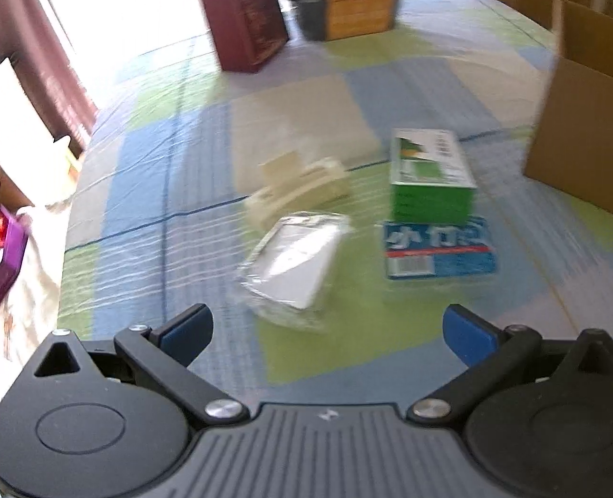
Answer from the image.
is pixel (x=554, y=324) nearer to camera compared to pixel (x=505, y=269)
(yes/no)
Yes
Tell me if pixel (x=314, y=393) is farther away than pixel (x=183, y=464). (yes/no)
Yes
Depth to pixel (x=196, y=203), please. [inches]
12.6 inches
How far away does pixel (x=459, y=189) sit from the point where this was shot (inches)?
8.3 inches
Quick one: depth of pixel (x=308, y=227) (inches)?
9.5 inches
